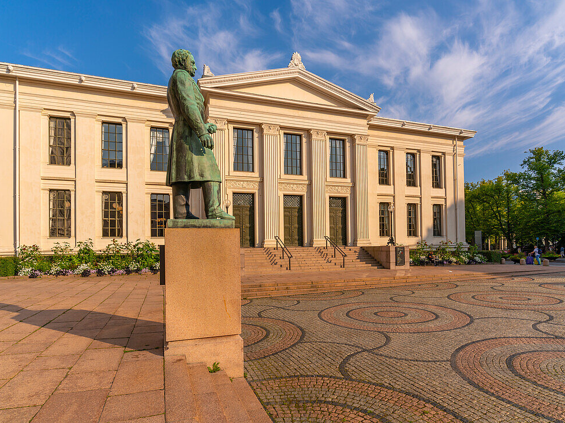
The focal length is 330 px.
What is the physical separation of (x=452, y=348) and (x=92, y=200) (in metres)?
19.4

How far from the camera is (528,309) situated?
28.4ft

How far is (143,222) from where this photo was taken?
19804mm

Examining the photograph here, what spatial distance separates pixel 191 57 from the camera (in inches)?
188

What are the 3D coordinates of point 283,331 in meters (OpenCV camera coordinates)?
(0.02, 2.51, 6.85)

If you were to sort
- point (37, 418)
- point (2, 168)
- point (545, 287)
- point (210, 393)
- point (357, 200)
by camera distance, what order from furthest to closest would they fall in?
point (357, 200), point (2, 168), point (545, 287), point (210, 393), point (37, 418)

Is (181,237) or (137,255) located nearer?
(181,237)

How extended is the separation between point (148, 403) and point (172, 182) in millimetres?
2745

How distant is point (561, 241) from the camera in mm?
39166

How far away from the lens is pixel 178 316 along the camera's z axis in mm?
4095

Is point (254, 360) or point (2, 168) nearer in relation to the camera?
point (254, 360)

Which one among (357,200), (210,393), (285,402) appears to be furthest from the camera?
(357,200)

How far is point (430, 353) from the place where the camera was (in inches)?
212

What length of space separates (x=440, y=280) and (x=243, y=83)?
15971 millimetres

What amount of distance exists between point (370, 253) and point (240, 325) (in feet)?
58.7

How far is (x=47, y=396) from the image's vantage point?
3088 mm

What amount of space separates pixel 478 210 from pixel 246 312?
149 feet

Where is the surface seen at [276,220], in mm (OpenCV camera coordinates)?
(-398, 572, 21040)

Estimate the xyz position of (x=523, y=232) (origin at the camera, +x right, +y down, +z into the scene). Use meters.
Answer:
(28.25, 2.46, 37.88)

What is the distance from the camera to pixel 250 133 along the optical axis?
21.6 meters

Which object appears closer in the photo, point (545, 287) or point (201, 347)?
point (201, 347)

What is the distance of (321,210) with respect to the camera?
2199cm

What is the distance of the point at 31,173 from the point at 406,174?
2496cm
